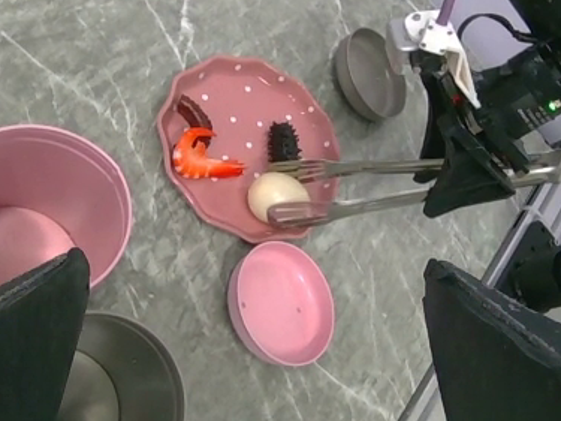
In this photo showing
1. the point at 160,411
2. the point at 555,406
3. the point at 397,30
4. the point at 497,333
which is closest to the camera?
the point at 555,406

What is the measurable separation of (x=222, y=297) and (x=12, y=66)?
0.886 feet

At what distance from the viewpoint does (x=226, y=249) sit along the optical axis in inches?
21.34

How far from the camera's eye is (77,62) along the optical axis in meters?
0.529

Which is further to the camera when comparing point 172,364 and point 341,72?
point 341,72

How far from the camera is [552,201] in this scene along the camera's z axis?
811mm

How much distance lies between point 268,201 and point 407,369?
0.752ft

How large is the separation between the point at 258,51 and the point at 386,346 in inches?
13.40

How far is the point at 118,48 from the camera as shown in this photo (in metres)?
0.554

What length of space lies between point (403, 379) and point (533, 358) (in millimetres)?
535

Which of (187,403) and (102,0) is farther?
(102,0)

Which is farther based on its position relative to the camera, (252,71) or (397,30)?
(252,71)

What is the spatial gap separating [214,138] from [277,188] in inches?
3.22

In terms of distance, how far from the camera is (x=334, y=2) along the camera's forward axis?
724 mm

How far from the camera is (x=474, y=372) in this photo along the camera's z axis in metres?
0.110

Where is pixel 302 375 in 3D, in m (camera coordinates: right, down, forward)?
(0.021, 0.151, 0.539)

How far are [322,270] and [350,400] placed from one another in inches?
4.96

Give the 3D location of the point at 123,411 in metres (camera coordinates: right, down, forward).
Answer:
(-0.119, 0.151, 0.443)

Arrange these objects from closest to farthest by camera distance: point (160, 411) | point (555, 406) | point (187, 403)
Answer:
point (555, 406)
point (160, 411)
point (187, 403)

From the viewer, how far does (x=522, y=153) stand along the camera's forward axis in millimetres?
454

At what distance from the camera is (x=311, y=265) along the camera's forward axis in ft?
1.827

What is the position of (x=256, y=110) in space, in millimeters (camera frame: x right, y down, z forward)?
(-24, -102, 598)

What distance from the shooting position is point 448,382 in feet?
0.419
